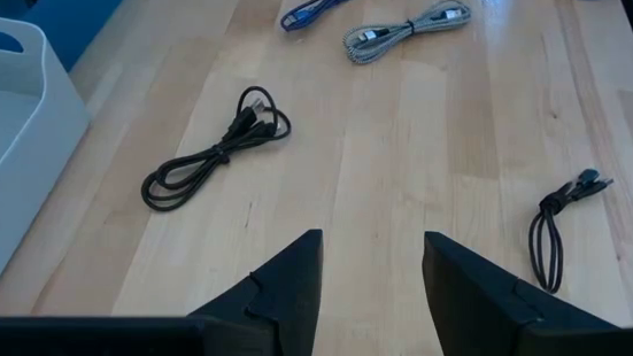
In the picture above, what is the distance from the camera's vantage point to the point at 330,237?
0.29m

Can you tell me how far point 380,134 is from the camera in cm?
33.9

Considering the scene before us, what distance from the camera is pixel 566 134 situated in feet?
1.14

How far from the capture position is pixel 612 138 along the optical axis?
347 mm

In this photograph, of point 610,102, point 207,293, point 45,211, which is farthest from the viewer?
point 610,102

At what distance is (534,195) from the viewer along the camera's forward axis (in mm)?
313

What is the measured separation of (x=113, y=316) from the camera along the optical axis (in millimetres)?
258

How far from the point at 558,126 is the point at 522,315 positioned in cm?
36.5

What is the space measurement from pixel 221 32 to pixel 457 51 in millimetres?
254

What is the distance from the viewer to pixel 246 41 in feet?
1.28

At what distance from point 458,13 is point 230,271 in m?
0.36

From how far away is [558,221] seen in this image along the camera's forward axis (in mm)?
302

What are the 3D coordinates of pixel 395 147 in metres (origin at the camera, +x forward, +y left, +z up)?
(0.333, -0.072, 0.027)

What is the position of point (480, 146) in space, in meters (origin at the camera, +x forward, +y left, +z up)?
(0.337, -0.153, 0.029)

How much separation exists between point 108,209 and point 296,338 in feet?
0.90

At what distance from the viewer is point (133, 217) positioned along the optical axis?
293mm

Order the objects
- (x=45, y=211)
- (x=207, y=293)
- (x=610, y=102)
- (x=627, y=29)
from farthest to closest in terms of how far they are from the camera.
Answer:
(x=627, y=29)
(x=610, y=102)
(x=45, y=211)
(x=207, y=293)

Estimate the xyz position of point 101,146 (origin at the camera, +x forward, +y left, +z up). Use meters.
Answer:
(0.323, 0.181, 0.027)

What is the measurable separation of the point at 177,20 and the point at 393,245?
0.32m

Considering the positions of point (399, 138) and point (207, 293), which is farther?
point (399, 138)

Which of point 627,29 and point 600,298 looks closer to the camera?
point 600,298

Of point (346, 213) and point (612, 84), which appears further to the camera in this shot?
point (612, 84)

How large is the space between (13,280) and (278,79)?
26.1cm
